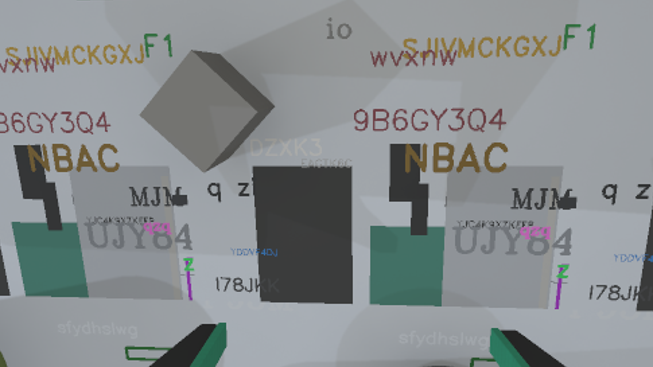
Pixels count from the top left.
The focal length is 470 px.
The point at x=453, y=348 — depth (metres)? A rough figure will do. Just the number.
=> 0.20
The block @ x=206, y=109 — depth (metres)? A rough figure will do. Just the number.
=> 0.15
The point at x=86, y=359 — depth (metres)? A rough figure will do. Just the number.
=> 0.21
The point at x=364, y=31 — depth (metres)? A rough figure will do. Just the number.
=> 0.17
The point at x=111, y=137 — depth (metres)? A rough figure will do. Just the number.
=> 0.19
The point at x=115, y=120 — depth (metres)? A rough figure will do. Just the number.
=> 0.19
